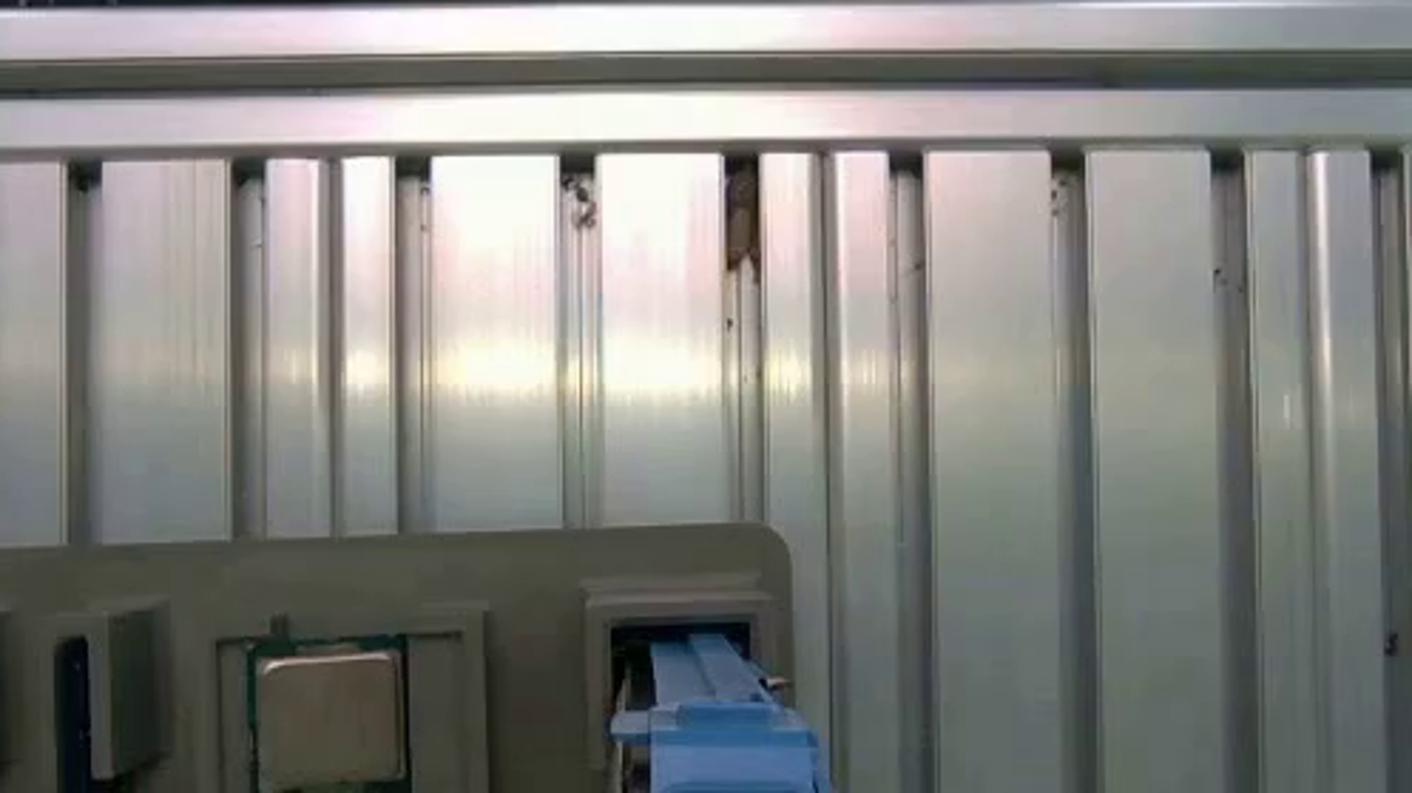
Please report the distance between the lens and the small silver chip.
[A] 252 millimetres
[B] 132 millimetres
[C] 70 millimetres
[D] 479 millimetres
A
how wide is the small silver chip, more than 10 millimetres?
[A] Yes
[B] No
A
